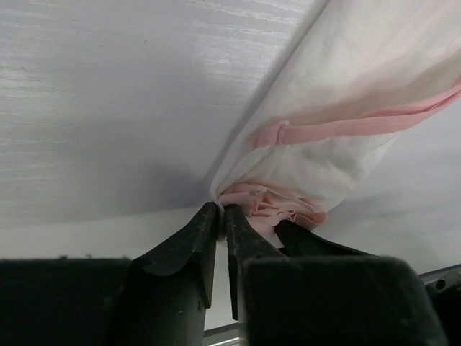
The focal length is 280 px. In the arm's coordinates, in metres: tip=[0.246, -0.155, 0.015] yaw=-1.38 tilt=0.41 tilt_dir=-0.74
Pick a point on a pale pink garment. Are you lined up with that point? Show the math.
Pale pink garment: at (346, 122)
Going straight down, the gripper lands at: (221, 207)
Error right in the picture ≈ 0.057 m
Error up in the picture ≈ 0.046 m
Picture right, in the arm's axes = (cos(yaw), sin(yaw)) = (cos(-1.38), sin(-1.38)) = (0.190, -0.982)
Picture up, in the arm's axes = (-sin(yaw), cos(yaw)) = (0.982, 0.190)
Move = error right * picture right + error up * picture up = 0.057 * (0.190, -0.982) + 0.046 * (0.982, 0.190) = (0.056, -0.047) m
New position = tip + move = (0.246, -0.155) + (0.056, -0.047) = (0.302, -0.202) m
Distance to move = sqrt(0.056^2 + (-0.047)^2) = 0.073 m
Lined up (within 0.02 m)? 0.073 >= 0.02, so no
